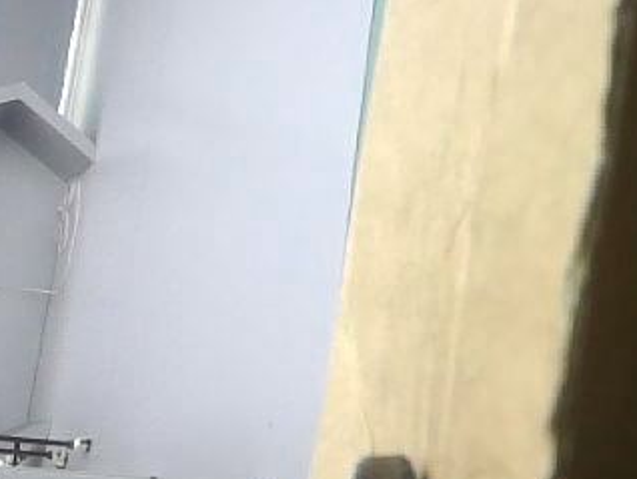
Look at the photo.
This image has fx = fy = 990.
**closer one? the spot at column 521, row 467 / the spot at column 7, row 395
Reply in plain English.**
The spot at column 521, row 467 is nearer the lens.

**For this image, determine the depth of the spot at column 27, row 299. Use cm. Round it. Reply in plain English.**
I'd estimate 311 centimeters.

**Camera distance of the spot at column 447, row 477? Use cm. Round it. Reply in plain English.**
I'd estimate 9 centimeters.

**Please tell me the depth of the spot at column 37, row 179 as seen from the camera. Use cm. Round it. Reply in plain English.**
318 centimeters or so.

